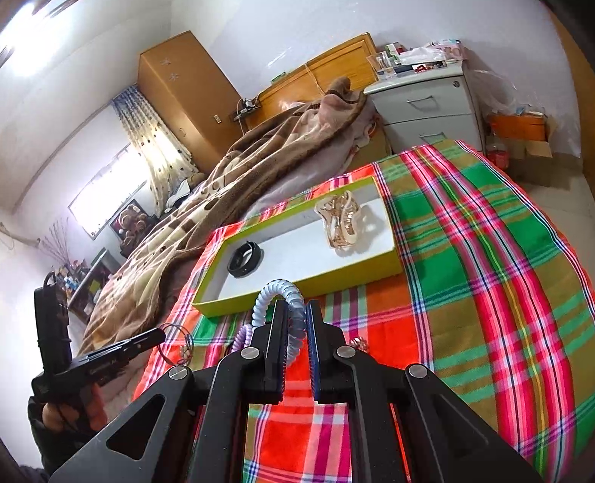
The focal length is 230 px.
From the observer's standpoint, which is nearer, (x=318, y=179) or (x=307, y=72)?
(x=318, y=179)

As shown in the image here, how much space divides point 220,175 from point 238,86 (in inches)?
46.16

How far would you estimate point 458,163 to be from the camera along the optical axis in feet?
0.86

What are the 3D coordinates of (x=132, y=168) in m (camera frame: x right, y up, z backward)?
(-1.856, 0.839, -2.061)

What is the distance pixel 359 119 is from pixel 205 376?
3.051 ft

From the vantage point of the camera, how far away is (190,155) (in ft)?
7.67

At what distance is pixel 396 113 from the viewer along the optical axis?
726 millimetres

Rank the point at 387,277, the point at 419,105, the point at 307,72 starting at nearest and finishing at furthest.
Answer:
the point at 387,277 < the point at 419,105 < the point at 307,72

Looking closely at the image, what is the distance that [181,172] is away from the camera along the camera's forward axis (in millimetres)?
2394

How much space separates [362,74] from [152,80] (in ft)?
6.39

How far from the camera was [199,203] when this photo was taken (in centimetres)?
109.2

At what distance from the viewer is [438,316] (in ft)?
0.50

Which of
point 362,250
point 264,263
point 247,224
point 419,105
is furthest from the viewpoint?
point 419,105

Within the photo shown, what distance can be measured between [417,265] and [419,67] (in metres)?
0.82

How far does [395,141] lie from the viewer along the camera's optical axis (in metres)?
0.82

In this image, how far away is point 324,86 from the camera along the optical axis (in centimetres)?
120.5

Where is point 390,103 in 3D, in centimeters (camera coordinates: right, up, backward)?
(34.6, 51.6, -70.8)

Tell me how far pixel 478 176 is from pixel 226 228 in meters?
0.49

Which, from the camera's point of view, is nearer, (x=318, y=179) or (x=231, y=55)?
(x=318, y=179)

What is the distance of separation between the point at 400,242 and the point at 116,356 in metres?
0.30

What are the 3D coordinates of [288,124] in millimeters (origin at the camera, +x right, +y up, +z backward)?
(-43, 615, -1117)

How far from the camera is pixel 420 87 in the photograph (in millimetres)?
585

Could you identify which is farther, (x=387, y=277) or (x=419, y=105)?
(x=419, y=105)
